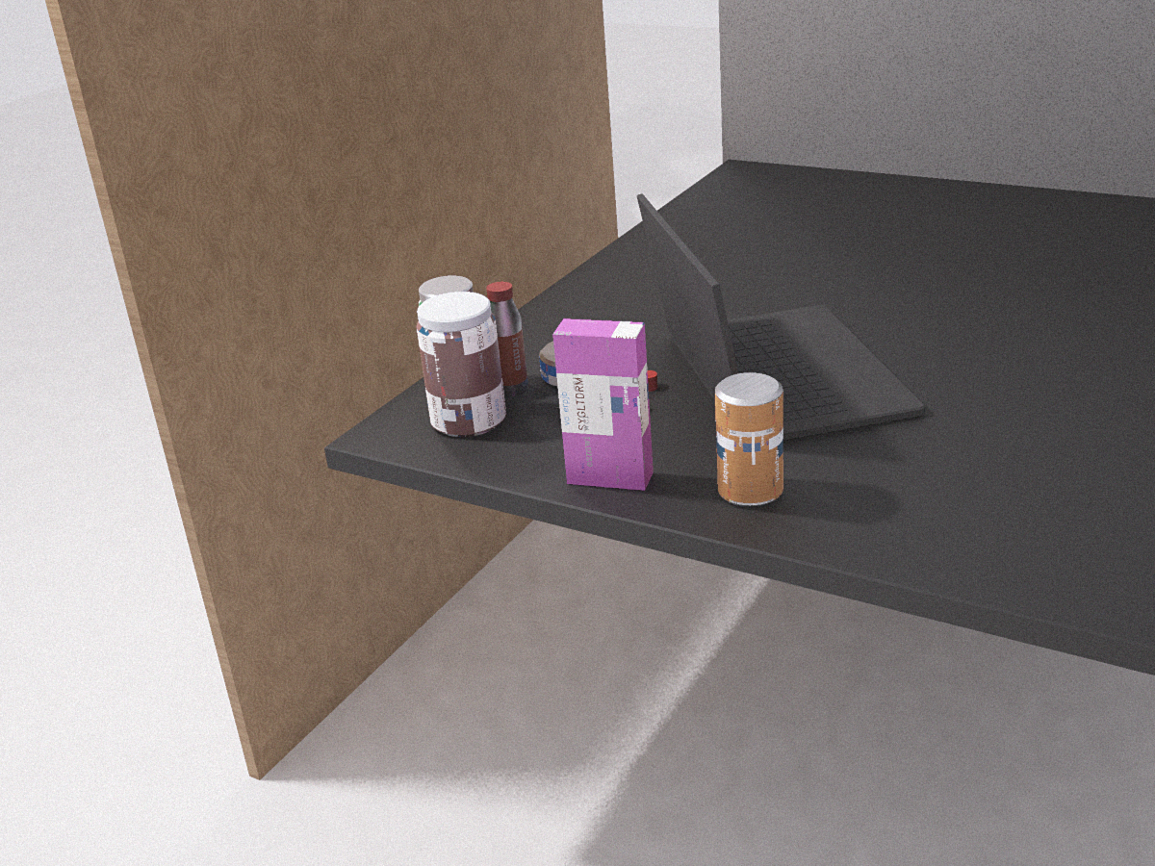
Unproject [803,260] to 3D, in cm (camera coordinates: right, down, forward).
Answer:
(32.3, -24.8, 188.2)

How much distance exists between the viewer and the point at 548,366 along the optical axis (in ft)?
5.165

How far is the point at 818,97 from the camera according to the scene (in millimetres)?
2188

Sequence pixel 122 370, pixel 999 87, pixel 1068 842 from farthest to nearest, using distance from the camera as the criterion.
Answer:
pixel 122 370, pixel 999 87, pixel 1068 842

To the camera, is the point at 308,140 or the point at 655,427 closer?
the point at 655,427

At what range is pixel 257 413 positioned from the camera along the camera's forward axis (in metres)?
1.752

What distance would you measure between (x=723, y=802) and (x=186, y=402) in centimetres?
88.7

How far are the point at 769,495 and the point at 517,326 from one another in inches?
15.55

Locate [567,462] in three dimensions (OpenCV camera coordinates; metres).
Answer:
(-0.011, 0.031, 1.371)

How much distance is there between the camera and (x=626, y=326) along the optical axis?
51.28 inches

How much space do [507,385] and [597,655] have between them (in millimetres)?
673

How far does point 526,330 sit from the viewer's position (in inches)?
68.57

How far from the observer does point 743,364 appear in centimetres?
157.6

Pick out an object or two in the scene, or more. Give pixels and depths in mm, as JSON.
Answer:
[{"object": "box", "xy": [604, 403], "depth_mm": 1324}, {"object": "laptop", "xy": [774, 346], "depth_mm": 1609}]

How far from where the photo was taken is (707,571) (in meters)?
2.268

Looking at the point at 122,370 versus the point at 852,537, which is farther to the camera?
the point at 122,370

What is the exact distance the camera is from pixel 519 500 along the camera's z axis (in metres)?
1.381

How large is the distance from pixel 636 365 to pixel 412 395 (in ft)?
1.315
